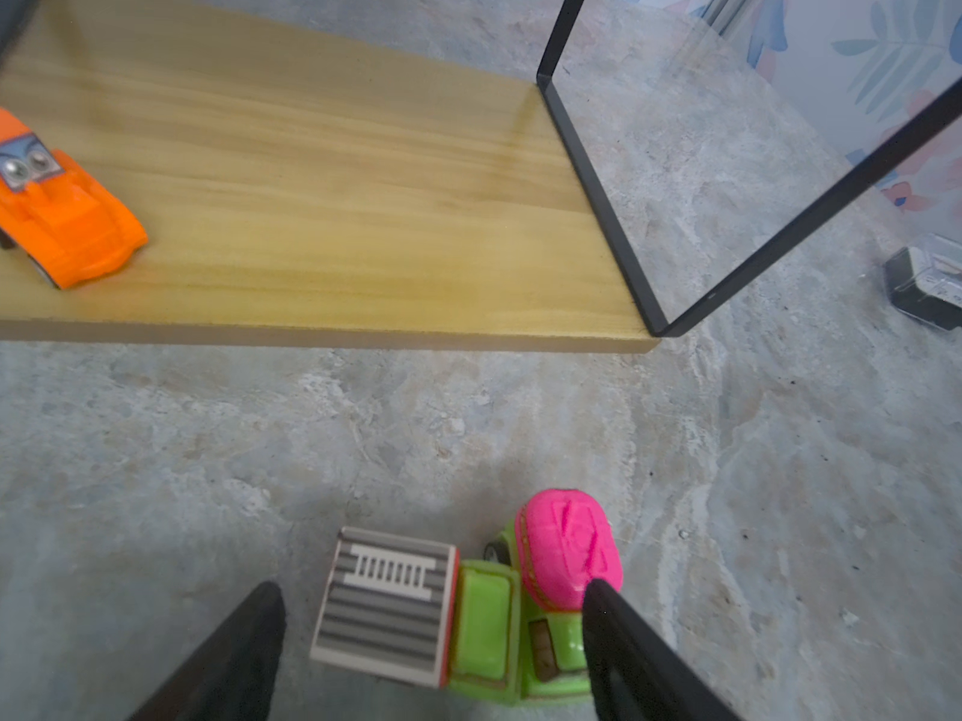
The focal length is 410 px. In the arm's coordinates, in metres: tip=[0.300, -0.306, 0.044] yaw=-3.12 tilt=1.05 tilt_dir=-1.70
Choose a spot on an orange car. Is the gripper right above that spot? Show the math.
Orange car: pixel (39, 206)
Going straight down, the gripper lands at: (430, 602)
Error right in the image ≈ -0.114 m
Error up in the image ≈ 0.091 m
Image right, in the arm's axes = (cos(yaw), sin(yaw)) = (cos(-3.12), sin(-3.12)) = (-1.000, -0.022)
Image up, in the arm's axes = (-sin(yaw), cos(yaw)) = (0.022, -1.000)
Move = error right × image right + error up × image up = -0.114 × (-1.000, -0.022) + 0.091 × (0.022, -1.000) = (0.116, -0.088) m
New position = tip + move = (0.300, -0.306) + (0.116, -0.088) = (0.416, -0.394) m
Length of the move = √(0.116² + (-0.088)²) = 0.146 m
Lined up (within 0.02 m)? 0.146 ≥ 0.02, so no
